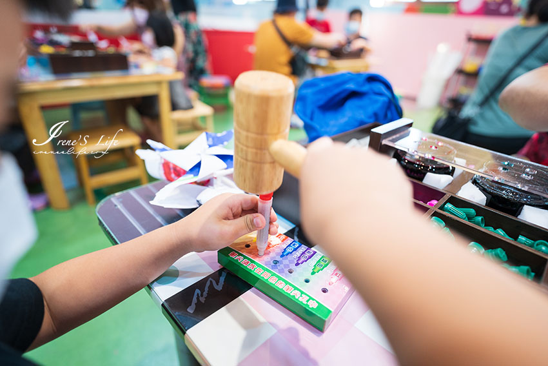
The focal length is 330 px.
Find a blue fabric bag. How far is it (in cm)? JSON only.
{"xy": [345, 103], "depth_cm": 91.7}
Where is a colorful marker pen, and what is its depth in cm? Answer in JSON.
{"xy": [266, 213], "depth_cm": 49.7}
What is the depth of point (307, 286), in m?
0.48
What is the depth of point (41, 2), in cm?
33.2
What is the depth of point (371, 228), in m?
0.30
